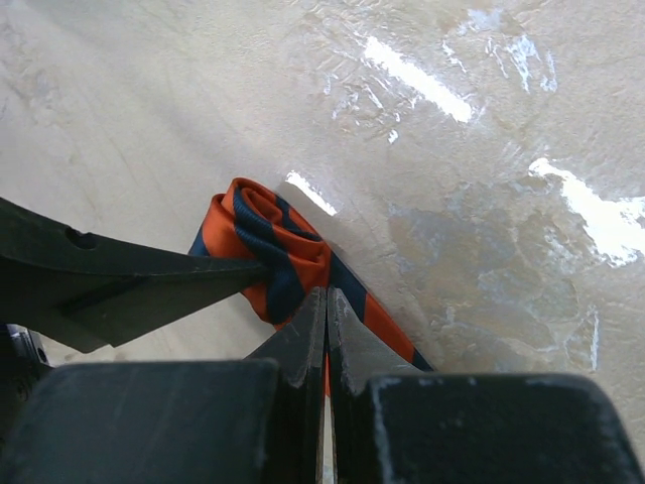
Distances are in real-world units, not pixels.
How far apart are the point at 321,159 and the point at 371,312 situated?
7.5 centimetres

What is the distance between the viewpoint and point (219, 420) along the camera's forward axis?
31 millimetres

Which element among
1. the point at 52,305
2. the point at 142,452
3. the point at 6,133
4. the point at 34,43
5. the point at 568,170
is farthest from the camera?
the point at 6,133

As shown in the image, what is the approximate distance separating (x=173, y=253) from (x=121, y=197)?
0.461 ft

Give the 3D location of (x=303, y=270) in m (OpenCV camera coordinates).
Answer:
(-0.011, 0.010, 0.170)

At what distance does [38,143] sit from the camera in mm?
281

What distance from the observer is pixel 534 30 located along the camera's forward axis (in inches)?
5.77

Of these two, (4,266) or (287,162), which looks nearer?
(4,266)

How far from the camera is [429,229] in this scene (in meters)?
0.171

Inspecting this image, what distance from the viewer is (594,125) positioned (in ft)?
0.466

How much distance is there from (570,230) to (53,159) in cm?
31.7

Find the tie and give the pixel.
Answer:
(264,237)

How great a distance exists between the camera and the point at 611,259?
0.144 meters

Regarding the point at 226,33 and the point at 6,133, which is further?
the point at 6,133

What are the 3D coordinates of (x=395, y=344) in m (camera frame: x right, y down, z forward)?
(0.029, 0.043, 0.176)

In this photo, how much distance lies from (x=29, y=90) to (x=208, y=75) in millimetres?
165

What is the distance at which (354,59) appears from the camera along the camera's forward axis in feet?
0.582

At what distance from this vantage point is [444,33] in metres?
0.160
